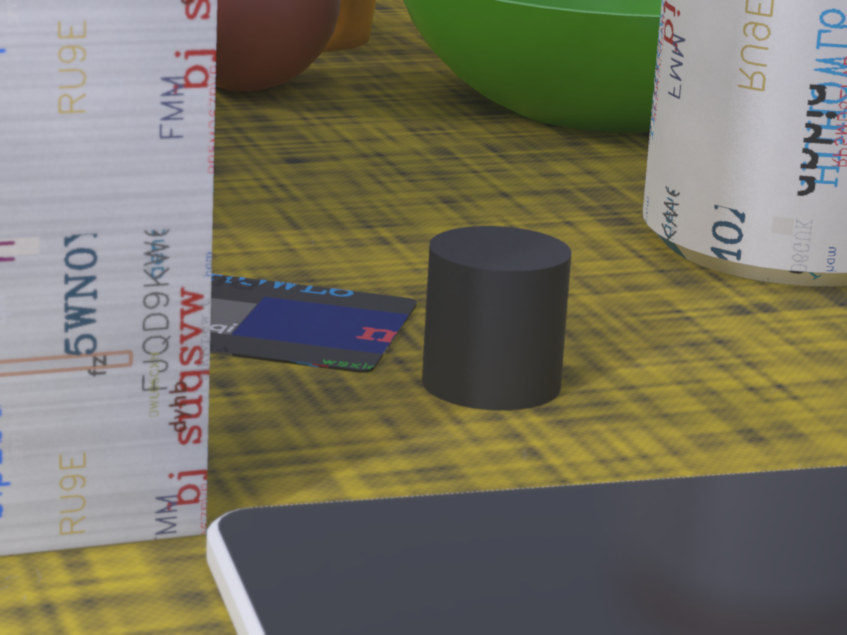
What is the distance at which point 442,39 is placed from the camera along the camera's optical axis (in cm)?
74.0

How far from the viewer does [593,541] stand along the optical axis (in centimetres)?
43.8

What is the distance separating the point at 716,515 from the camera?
452 mm

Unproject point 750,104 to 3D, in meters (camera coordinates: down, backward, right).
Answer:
(-0.056, -0.597, 0.087)

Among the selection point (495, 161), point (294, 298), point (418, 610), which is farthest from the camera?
point (495, 161)

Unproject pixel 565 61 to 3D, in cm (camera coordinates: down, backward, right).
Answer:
(-8.1, -71.3, 4.5)

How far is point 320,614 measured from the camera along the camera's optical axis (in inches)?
15.88

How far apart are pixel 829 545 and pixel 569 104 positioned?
0.313 m

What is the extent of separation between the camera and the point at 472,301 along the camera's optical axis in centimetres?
51.2

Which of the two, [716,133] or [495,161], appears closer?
[716,133]

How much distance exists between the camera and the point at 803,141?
0.595 metres

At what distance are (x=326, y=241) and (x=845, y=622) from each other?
0.254m

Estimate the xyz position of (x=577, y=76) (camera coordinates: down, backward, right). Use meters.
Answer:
(-0.077, -0.716, 0.049)

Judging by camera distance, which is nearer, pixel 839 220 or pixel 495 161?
pixel 839 220

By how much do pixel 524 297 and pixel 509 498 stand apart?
70 millimetres

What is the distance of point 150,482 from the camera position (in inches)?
17.35

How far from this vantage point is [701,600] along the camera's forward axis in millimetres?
416

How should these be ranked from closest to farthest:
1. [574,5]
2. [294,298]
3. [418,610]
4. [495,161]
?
[418,610] < [294,298] < [495,161] < [574,5]

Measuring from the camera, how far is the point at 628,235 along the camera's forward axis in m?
0.649

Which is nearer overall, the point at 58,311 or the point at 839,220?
the point at 58,311

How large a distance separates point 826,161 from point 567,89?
143mm

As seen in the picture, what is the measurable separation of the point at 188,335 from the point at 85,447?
0.029m

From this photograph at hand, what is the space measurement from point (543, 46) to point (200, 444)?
302 mm
